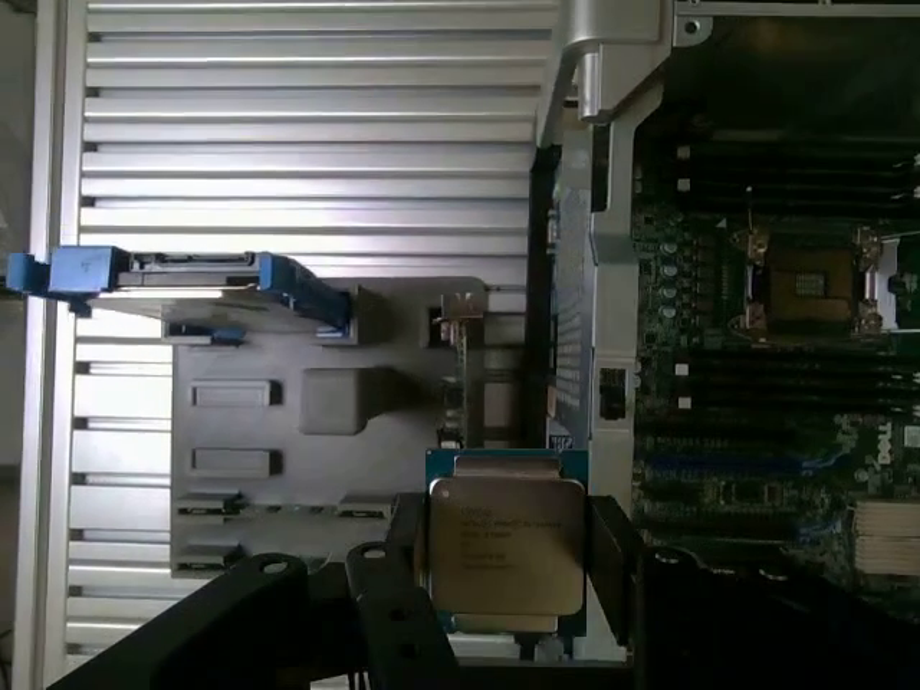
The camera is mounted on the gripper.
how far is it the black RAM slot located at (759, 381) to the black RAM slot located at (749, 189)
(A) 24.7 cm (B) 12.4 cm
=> (B)
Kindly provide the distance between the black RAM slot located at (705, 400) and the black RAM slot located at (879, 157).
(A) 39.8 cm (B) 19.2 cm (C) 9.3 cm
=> (B)
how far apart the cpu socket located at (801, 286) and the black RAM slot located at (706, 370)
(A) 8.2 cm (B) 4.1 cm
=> (A)
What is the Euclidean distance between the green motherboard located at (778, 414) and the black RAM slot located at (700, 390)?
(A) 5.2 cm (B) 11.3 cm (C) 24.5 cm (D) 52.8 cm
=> (A)
